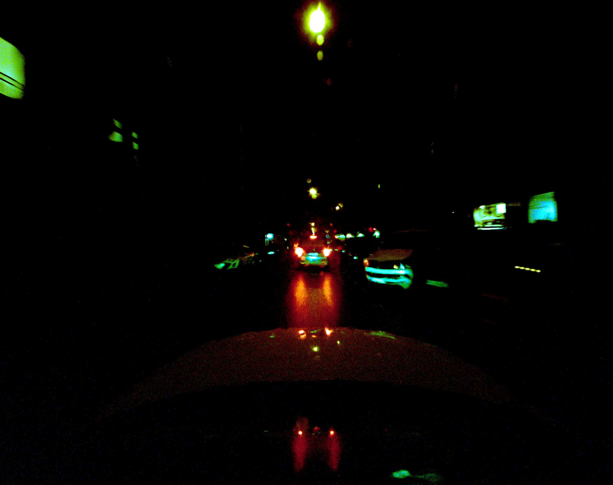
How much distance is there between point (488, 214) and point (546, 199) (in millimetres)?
4152

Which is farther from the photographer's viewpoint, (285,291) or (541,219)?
(541,219)

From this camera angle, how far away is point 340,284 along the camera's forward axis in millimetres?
8330

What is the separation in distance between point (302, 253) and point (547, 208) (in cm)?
1378

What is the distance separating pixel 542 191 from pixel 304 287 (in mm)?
13594

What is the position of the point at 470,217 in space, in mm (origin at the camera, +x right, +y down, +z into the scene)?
(12037, -1751, 17284)

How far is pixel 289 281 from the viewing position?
9.11 metres

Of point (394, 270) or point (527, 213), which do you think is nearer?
point (394, 270)

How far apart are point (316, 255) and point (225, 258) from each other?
16.0 ft

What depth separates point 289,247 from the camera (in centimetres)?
4027

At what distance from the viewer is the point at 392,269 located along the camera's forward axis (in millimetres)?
6723

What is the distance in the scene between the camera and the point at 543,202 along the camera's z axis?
1279cm

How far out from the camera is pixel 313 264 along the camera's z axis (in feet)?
42.9

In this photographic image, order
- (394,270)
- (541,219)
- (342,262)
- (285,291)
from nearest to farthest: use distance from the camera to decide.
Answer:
(394,270), (285,291), (541,219), (342,262)

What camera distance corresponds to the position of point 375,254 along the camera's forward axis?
7.52 metres

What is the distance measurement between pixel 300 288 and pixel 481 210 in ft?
53.3

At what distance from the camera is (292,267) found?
14.8m

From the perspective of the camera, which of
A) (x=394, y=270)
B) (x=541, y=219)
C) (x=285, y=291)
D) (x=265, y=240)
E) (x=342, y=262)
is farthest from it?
(x=265, y=240)

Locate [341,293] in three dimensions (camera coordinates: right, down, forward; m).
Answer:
(0.92, 1.53, 6.85)

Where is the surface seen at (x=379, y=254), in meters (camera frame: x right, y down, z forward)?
(2.22, 0.43, 7.36)

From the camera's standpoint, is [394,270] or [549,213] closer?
[394,270]

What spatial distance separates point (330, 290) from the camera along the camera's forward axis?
7322 mm

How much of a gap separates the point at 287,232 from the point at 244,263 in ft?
195
